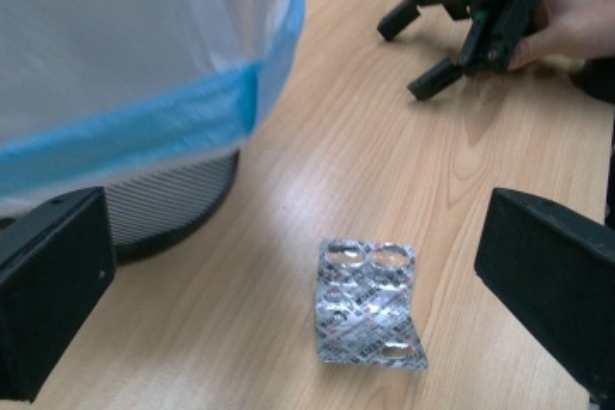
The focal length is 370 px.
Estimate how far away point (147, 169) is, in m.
0.120
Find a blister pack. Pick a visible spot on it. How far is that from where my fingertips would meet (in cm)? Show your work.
Where the fingertips would meet: pixel (304, 211), depth ≈ 11.2 cm
Blister pack: pixel (369, 304), depth ≈ 22.6 cm
Ahead = object depth - fingertip depth = 22.6 - 11.2 = 11.4 cm
Right of the fingertips ≈ 5.0 cm
Down from the fingertips ≈ 5.9 cm
Distance = √(ahead² + right² + down²) = √(11.4² + 5.0² + 5.9²) = 13.8 cm
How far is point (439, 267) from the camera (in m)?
0.246
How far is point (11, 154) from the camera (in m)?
0.104
